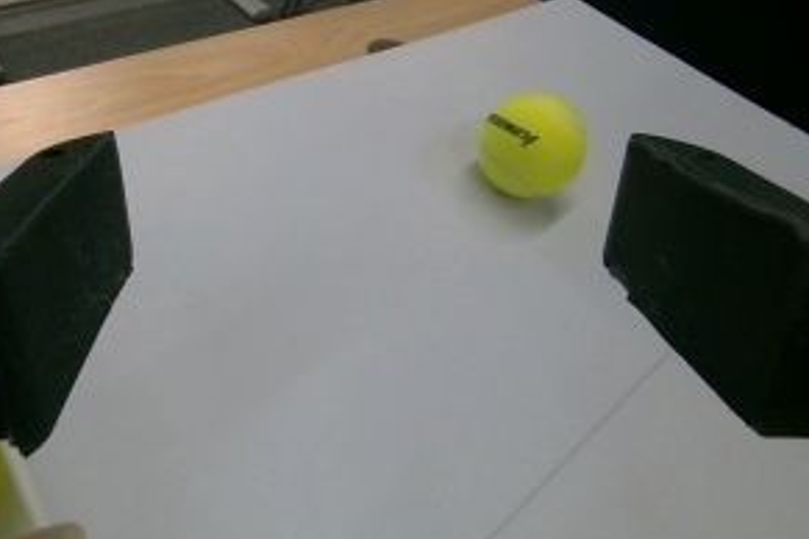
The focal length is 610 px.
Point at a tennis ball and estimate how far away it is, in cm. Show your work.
Position in the image: (532, 129)
Endpoints: (479, 144), (585, 144)
Size in pixels = 585 - 479 = 106 px
Real size ≈ 6.2 cm
Depth = focal length · real size / size in pixels = 610 · 6.2 / 106 = 35.7 cm
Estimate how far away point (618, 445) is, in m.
0.28
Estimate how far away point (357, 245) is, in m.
0.34
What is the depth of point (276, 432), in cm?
25.6
